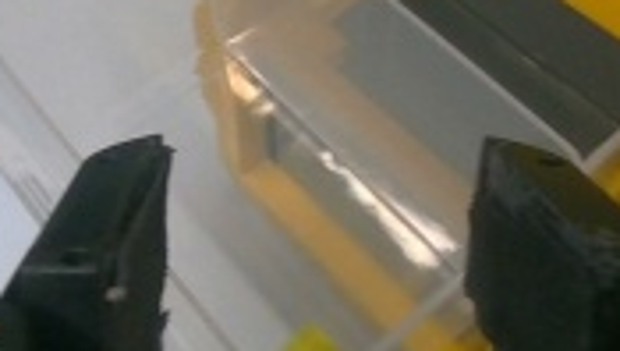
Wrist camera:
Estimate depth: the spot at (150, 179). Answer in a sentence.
The camera is separated from the spot at (150, 179) by 9.2 cm.
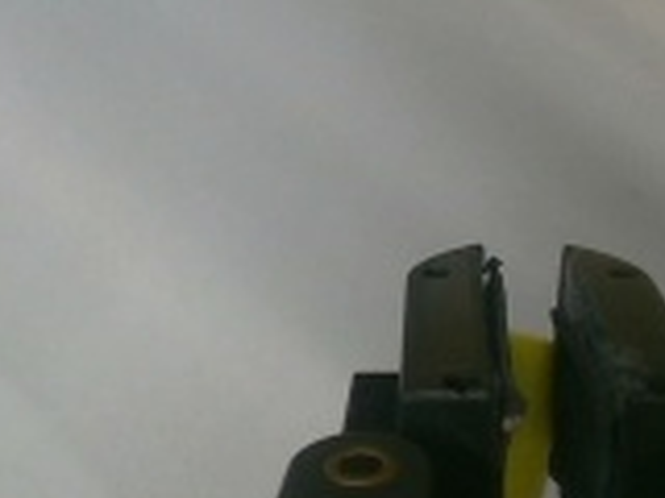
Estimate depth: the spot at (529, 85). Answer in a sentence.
The camera is separated from the spot at (529, 85) by 20.2 cm.
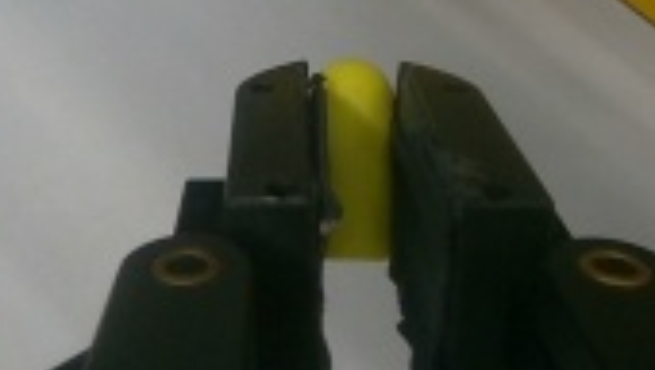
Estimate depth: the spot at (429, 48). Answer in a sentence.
The camera is separated from the spot at (429, 48) by 25.0 cm.
